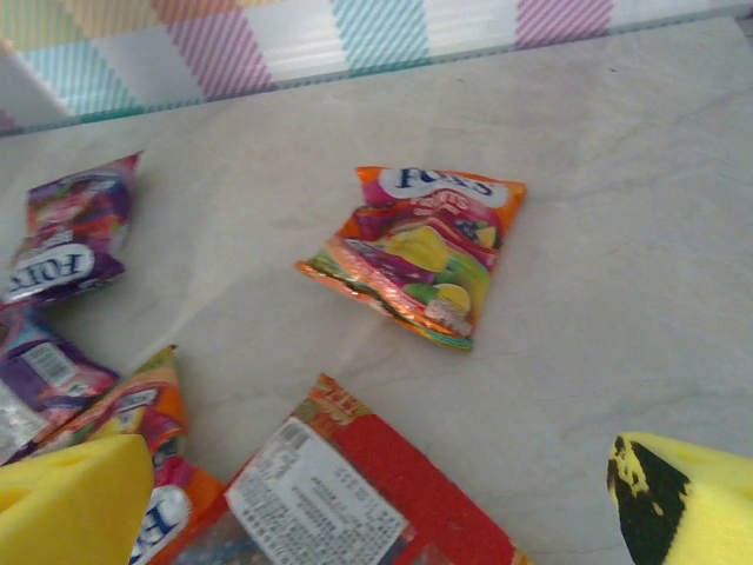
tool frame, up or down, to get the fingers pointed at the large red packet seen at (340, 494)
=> For pointing at the large red packet seen at (340, 494), the required vertical shift in the tool frame is down.
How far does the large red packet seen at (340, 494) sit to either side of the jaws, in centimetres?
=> About 1.8 cm left.
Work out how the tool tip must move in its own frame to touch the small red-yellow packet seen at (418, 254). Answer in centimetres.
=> It's 2.8 cm right, 4.4 cm down and 21.1 cm forward in the gripper's frame.
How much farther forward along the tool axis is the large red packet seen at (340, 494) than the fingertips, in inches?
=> 4.1 in ahead.
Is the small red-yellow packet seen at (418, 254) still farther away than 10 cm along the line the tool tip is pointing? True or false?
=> true
